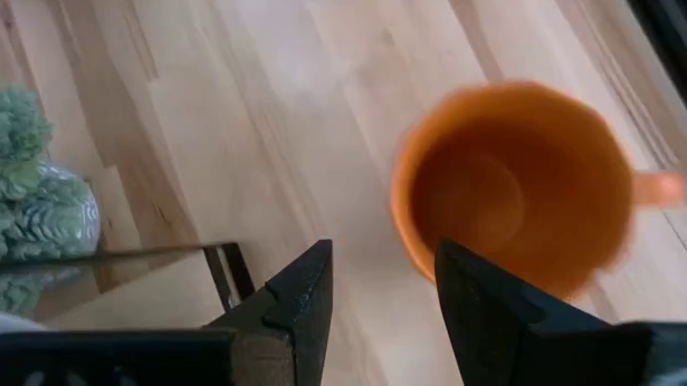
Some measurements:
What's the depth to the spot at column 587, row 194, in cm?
14.4 cm
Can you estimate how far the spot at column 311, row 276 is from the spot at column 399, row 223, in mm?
64 mm
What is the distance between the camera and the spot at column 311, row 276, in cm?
7.9 cm
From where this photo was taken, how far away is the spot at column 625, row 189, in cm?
12.8 cm
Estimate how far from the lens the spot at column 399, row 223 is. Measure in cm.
13.6 cm
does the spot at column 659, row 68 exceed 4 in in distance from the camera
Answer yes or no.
yes
